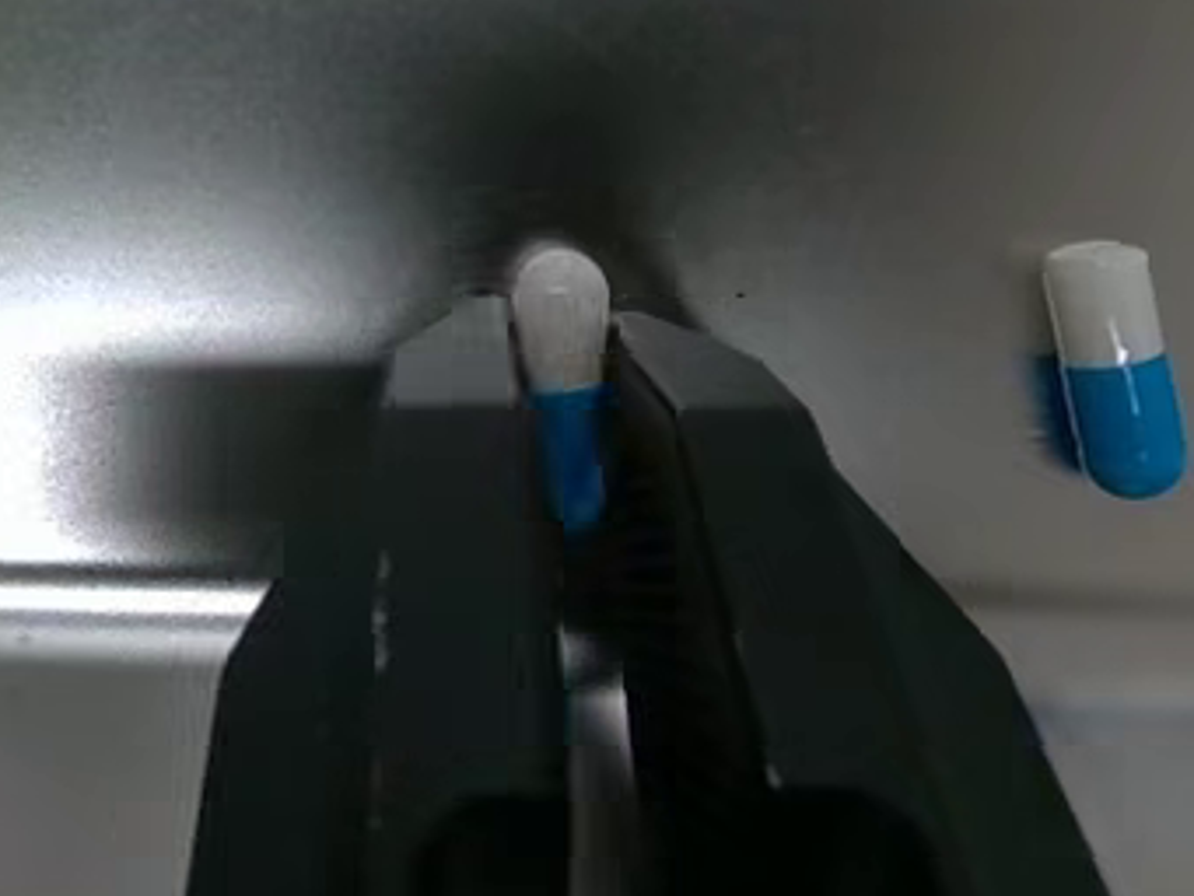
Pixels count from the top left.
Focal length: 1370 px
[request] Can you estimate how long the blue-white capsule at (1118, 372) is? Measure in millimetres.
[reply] It's 19mm long.
